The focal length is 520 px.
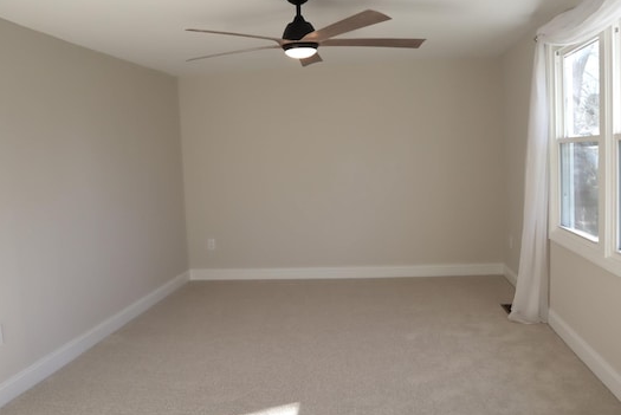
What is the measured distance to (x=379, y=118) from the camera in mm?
5392

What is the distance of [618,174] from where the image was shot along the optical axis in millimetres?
2813

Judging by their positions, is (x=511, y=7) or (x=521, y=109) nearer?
(x=511, y=7)

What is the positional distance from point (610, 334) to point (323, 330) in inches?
76.8

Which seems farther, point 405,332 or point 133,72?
point 133,72

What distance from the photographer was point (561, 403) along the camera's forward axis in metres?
2.67

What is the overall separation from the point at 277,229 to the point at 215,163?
98cm

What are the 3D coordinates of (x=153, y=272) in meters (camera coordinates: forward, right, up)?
(4.93, -1.49, -0.62)

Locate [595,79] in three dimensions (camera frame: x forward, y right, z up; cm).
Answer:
(311, 173, 77)

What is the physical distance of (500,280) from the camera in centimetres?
515

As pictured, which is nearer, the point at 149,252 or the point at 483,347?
the point at 483,347

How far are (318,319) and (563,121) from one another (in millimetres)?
2391

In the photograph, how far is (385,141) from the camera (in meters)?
5.41

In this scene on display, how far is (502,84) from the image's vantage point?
5.19 metres

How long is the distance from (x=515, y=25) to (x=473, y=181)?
189cm

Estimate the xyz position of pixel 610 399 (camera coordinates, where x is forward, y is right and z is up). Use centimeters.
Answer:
(270, 158, -101)

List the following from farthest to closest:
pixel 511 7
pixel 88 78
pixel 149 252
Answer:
pixel 149 252 > pixel 88 78 > pixel 511 7

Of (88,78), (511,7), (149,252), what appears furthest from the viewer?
(149,252)

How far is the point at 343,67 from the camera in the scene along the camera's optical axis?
17.6ft

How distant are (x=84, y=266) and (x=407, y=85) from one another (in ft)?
11.4

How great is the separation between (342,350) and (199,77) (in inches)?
134

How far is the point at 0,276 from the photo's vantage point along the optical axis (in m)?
3.01

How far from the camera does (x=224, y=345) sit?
12.3ft
